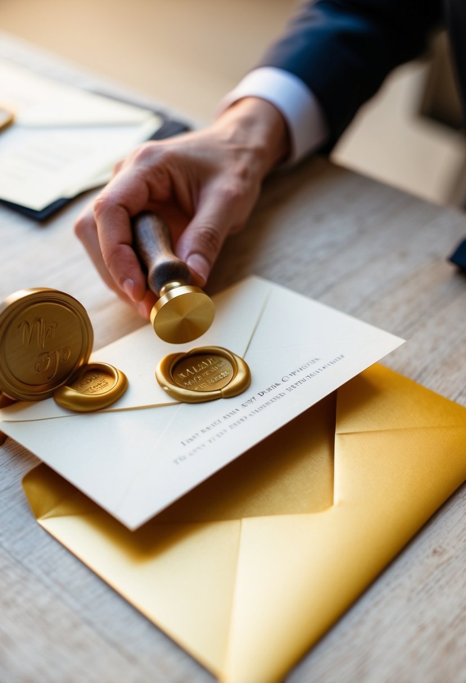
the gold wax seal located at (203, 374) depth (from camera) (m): 0.371
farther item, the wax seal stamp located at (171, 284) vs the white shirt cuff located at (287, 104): white shirt cuff
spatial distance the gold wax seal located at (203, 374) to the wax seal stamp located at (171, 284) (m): 0.040
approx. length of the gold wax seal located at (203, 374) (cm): 3.9
